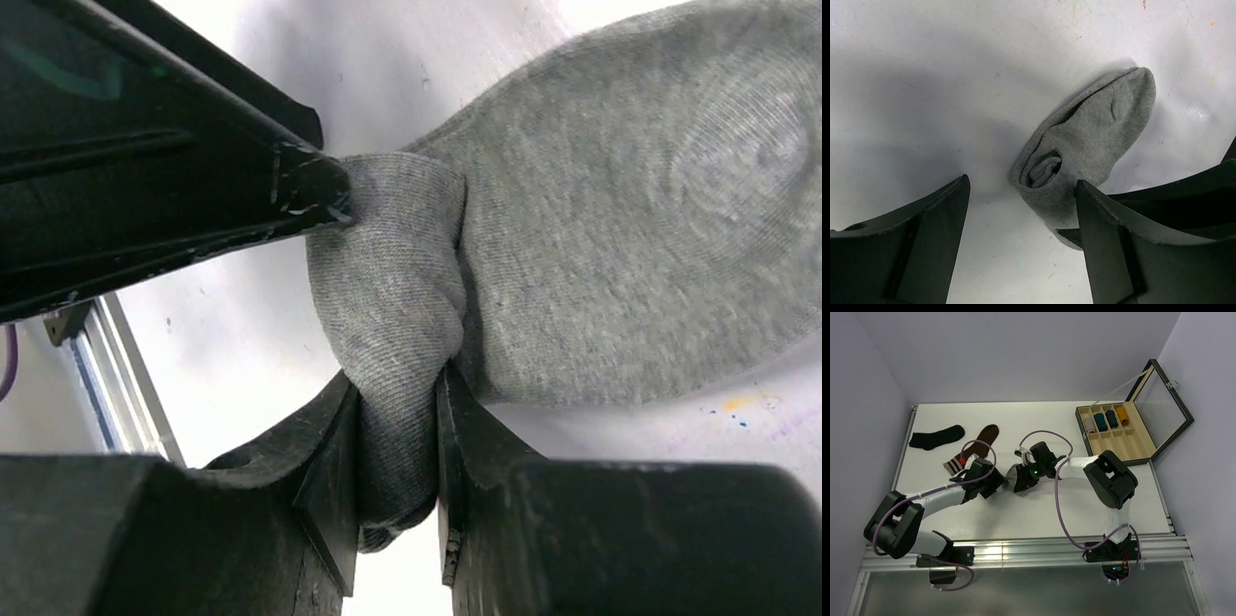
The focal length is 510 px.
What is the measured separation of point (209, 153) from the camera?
9.7cm

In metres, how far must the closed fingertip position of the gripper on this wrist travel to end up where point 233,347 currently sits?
0.115

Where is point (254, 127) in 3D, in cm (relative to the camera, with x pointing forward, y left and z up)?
(9.8, 3.3, 3.5)

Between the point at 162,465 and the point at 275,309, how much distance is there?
179 mm

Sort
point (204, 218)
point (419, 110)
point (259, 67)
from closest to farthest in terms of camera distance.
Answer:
point (204, 218)
point (419, 110)
point (259, 67)

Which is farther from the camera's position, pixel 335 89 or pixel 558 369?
pixel 335 89

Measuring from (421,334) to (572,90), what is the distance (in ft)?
0.214

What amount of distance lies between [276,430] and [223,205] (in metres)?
0.047

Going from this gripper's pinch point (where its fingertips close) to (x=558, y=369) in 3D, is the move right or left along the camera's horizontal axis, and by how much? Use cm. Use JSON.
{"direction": "right", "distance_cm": 3.9}

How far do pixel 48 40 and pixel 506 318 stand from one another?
0.105 metres

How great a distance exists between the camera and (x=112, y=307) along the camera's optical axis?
30.8 centimetres

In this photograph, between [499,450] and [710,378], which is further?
[710,378]

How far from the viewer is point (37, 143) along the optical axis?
86mm

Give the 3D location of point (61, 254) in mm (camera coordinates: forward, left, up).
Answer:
(95, 69, 10)

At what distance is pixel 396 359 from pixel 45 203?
74mm

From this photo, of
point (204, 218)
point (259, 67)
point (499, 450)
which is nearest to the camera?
point (499, 450)

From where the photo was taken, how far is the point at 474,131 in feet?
0.430

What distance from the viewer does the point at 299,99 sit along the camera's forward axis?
0.180 metres

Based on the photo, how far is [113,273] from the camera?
0.096 meters

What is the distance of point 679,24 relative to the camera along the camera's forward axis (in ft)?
0.321

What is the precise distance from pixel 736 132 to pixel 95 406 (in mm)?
382

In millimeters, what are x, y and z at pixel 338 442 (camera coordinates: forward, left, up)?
(85, 14, -23)

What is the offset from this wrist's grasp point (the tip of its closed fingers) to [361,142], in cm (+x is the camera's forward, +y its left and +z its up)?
(1.6, 1.4, 7.2)

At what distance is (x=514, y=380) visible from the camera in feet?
0.423

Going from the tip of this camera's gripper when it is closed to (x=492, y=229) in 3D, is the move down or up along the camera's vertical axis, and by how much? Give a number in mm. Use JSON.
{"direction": "up", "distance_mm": 38}

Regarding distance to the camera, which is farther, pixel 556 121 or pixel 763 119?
pixel 556 121

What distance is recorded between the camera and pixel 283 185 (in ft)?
0.344
